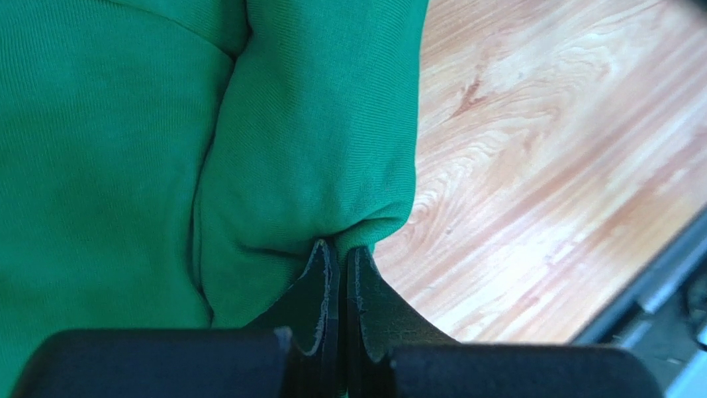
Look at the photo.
true distance the spot at (553, 111) to the spot at (653, 362) ... 27.4 centimeters
larger camera distance the spot at (212, 210) or the spot at (695, 308) ... the spot at (695, 308)
sensor-to-spot at (406, 204) distance ... 14.8 centimeters
range to the spot at (22, 42) ... 12.7 centimeters
distance camera to the spot at (309, 231) ... 13.9 centimeters
the spot at (553, 111) depth from viewpoint ... 24.9 centimeters
point-to-point distance the spot at (695, 308)–the spot at (212, 210) ... 43.9 centimeters
